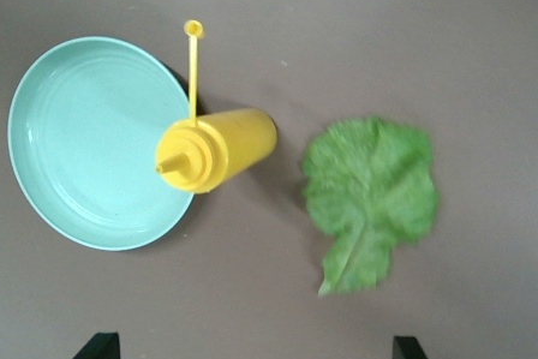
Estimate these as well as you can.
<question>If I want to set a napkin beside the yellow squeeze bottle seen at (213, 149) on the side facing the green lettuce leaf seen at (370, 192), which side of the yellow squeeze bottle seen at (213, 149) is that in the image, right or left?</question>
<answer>Right.</answer>
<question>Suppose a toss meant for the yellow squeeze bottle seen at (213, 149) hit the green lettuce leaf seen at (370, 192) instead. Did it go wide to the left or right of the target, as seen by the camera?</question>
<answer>Right.</answer>
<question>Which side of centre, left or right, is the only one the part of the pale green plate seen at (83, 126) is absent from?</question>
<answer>Right.</answer>
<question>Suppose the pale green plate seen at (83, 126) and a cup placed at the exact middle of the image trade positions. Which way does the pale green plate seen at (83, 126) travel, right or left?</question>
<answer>Right.</answer>
